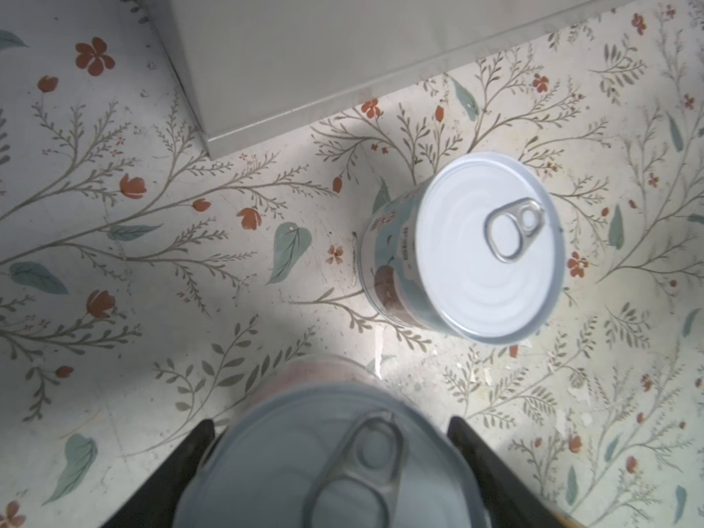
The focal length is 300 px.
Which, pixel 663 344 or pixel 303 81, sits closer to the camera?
pixel 303 81

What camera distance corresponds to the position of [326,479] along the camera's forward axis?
0.075 m

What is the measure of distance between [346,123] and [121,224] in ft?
0.420

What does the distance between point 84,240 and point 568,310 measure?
11.56 inches

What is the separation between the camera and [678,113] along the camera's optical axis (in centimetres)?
28.0

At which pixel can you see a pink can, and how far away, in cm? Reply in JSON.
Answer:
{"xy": [332, 459], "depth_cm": 7.6}

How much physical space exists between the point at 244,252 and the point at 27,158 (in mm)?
101

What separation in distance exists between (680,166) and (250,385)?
37.8 centimetres

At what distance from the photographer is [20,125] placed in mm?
122

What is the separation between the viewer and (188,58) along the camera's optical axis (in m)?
0.084

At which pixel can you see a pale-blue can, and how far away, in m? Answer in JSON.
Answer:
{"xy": [470, 256], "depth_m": 0.126}

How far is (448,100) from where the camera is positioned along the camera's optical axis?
201 mm

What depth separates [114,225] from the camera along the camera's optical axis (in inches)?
5.20

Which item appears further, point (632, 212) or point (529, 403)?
point (632, 212)

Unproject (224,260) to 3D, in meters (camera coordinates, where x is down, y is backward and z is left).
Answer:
(-0.002, -0.148, 0.065)

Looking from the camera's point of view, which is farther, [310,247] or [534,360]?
[534,360]

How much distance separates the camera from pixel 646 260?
0.254 meters

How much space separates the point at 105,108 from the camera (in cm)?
13.4

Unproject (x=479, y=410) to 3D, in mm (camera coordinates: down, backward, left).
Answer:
(86, -194, -79)
